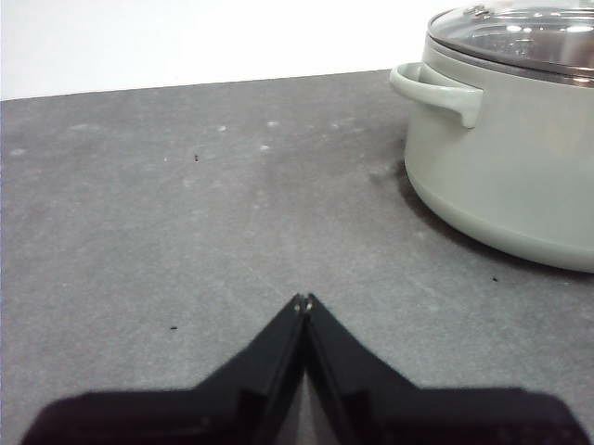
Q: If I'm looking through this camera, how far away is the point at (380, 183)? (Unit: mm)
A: 410 mm
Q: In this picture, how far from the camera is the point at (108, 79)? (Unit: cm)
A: 68.1 cm
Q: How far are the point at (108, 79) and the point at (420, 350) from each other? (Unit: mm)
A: 655 mm
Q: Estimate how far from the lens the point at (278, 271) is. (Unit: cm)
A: 30.8 cm
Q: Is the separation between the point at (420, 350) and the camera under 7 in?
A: no
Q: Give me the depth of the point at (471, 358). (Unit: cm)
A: 24.2 cm
